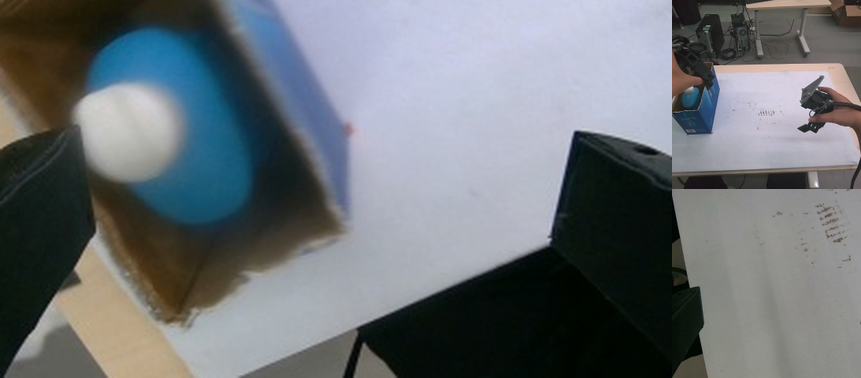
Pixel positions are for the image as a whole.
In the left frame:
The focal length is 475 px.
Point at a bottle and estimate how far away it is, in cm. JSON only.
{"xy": [195, 138], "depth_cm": 16.9}
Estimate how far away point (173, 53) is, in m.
0.178
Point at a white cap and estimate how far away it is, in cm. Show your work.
Pixel: (127, 132)
Opposite edges: (117, 84), (147, 178)
Apparent span = sqrt((147 - 117)^2 + (178 - 84)^2) = 99 px
Real span: about 3.2 cm
Distance from the camera = focal length * real span / apparent span = 475 * 3.2 / 99 = 15.4 cm
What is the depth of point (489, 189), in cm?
34.1
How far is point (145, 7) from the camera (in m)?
0.330
